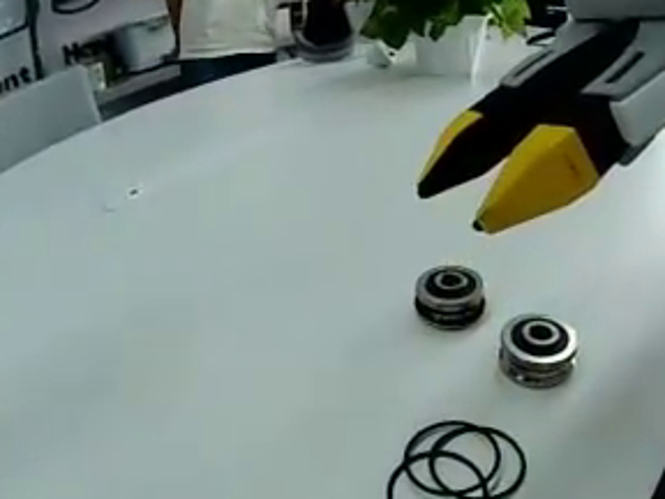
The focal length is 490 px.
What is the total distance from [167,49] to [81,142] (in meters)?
1.540

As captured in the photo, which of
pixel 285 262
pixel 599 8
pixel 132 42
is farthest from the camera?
pixel 132 42

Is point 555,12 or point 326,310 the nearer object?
point 326,310

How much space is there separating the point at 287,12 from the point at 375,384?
283.7 centimetres

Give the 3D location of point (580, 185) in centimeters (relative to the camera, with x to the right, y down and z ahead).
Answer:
(9.0, -2.5, 16.3)

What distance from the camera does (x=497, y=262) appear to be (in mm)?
332

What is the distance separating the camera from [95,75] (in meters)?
2.033

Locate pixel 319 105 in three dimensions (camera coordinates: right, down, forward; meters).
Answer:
(-0.031, -0.236, 0.790)

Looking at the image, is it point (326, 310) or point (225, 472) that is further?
point (326, 310)

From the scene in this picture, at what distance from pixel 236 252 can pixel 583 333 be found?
0.884ft

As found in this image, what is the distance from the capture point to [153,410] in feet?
0.854

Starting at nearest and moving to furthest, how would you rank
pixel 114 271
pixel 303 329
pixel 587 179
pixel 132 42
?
pixel 587 179 < pixel 303 329 < pixel 114 271 < pixel 132 42

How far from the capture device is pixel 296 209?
1.478 feet

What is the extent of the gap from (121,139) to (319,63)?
0.559 m

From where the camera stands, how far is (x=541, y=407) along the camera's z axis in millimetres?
216

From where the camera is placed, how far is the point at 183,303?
34.7 cm

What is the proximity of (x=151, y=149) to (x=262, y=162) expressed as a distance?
0.263 m

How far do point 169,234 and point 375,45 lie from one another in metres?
0.774

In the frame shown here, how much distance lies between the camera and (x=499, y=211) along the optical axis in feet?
0.559

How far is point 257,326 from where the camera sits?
31.0 cm

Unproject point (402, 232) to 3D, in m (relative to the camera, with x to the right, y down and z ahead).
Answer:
(0.056, -0.014, 0.386)

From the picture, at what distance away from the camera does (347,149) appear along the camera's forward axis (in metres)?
0.574

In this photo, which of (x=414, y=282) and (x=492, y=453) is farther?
(x=414, y=282)
